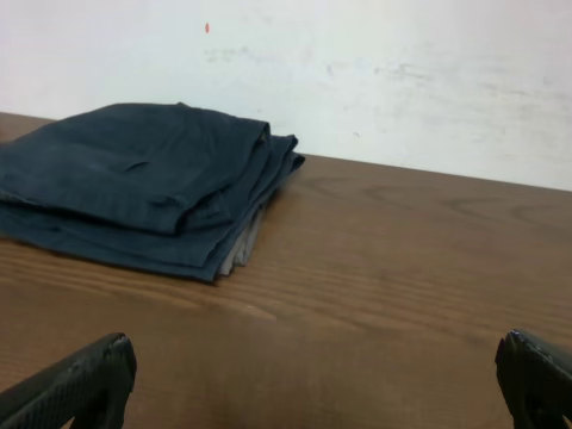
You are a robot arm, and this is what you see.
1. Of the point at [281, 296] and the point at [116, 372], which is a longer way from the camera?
point at [281, 296]
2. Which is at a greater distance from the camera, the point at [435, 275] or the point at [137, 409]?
point at [435, 275]
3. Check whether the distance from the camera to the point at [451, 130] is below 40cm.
no
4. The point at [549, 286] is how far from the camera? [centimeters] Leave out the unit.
37.7
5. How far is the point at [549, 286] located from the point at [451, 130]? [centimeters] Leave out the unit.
26.9
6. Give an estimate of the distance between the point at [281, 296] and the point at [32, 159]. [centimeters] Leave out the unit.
28.7
